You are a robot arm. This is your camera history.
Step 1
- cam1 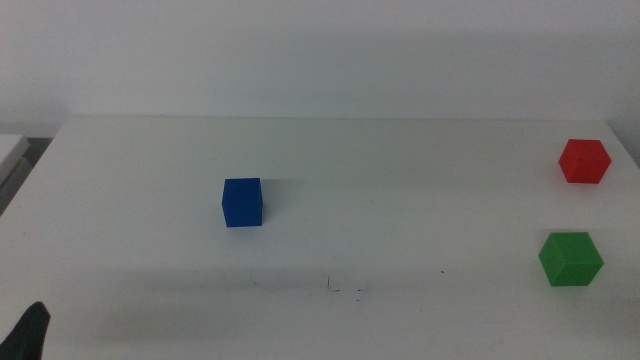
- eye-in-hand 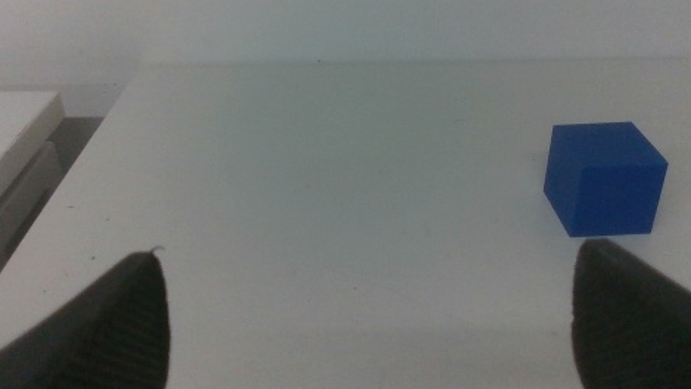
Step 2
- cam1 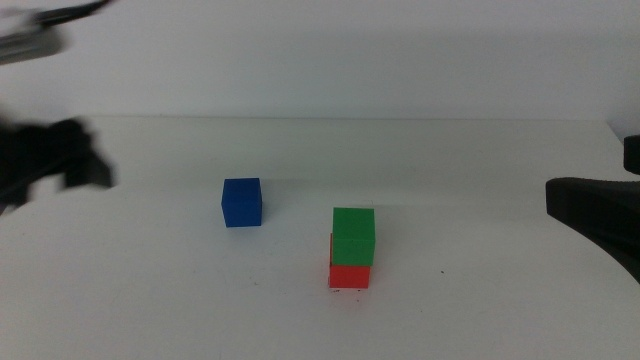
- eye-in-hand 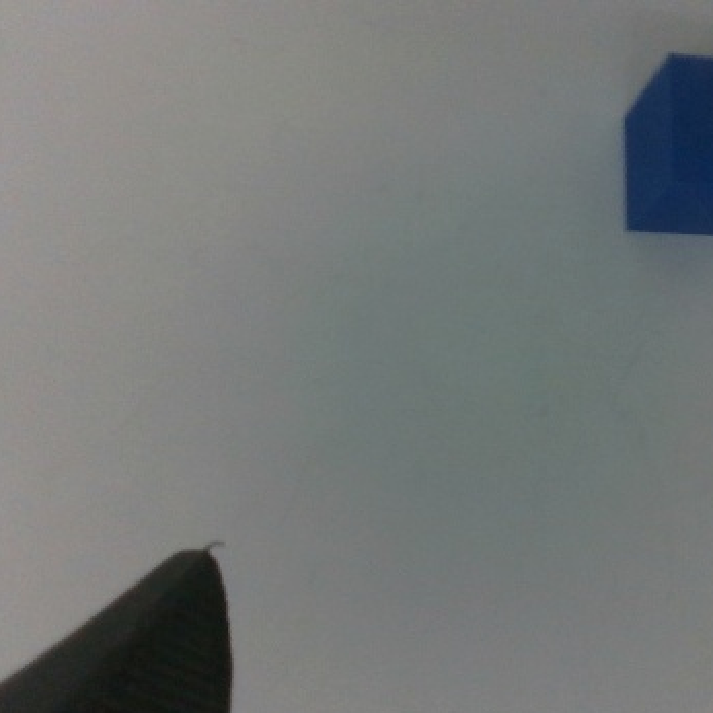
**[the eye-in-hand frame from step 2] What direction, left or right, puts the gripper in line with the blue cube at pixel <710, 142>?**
right

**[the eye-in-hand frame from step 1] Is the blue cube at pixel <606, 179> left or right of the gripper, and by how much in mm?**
right 144

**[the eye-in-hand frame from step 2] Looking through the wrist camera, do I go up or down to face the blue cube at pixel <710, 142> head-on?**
up

